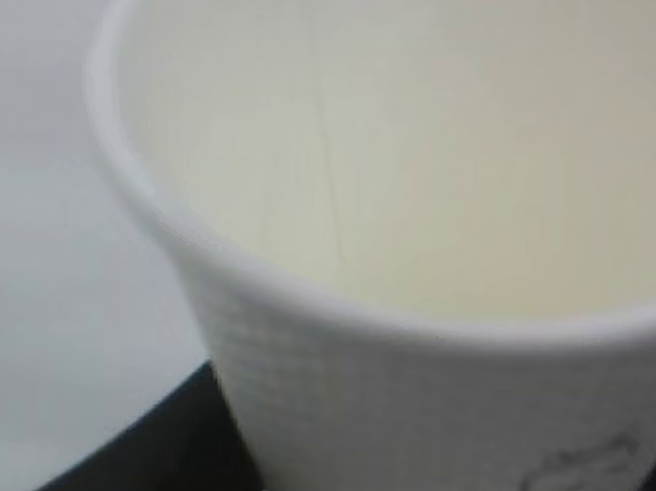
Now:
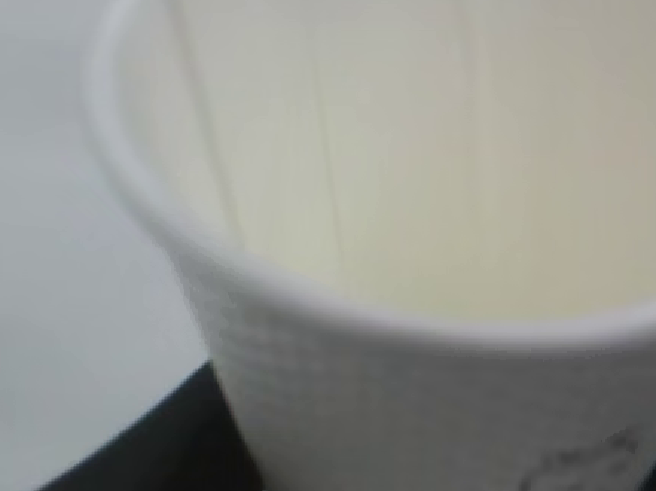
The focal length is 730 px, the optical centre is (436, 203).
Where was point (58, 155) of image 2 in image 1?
[23, 157]
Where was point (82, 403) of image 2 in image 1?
[51, 409]
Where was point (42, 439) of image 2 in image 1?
[10, 447]
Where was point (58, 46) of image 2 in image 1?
[22, 46]
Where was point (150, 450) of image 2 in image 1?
on the gripper
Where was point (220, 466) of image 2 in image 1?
on the gripper
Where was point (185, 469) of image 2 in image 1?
on the gripper
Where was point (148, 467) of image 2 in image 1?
on the gripper
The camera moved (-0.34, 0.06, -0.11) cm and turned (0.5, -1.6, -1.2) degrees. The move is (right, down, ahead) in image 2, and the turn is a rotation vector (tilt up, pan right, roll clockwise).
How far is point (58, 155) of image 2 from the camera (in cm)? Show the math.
Same point in image 1: (23, 157)
Lens distortion: small
Corrected for the turn = (23, 157) rotated by (-0.5, 1.6, 1.2) degrees = (51, 156)
Parallax in x = 51 - 58 = -7 px, too small to triangulate
Depth ~ 41.7 cm
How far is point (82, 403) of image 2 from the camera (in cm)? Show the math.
Same point in image 1: (51, 409)
Lens distortion: small
Corrected for the turn = (51, 409) rotated by (-0.5, 1.6, 1.2) degrees = (72, 405)
Parallax in x = 72 - 82 = -10 px
Pixels from centre = 72 - 436 = -364 px
Depth = (focal length * move right - pixels from centre * move ahead) / parallax = (730 * (-0.34) - (-364) * (-0.11)) / (-10) = (-248.2 - 40.04) / (-10) = -288.24 / (-10) = 28.8 cm
